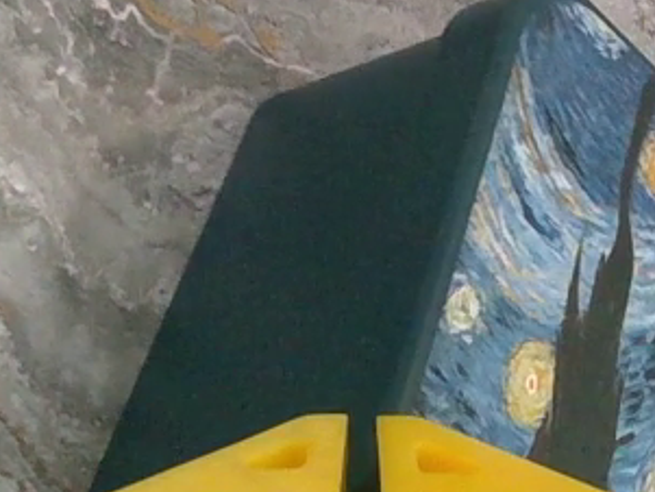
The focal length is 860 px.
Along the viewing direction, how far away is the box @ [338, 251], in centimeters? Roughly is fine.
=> about 13 centimeters
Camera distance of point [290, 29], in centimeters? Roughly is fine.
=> about 19 centimeters
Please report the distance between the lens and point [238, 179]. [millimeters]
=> about 166 millimeters
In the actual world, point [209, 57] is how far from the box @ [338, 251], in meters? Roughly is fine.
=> about 0.07 meters
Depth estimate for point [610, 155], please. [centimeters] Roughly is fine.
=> about 13 centimeters
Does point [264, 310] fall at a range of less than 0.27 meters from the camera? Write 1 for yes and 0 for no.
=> 1
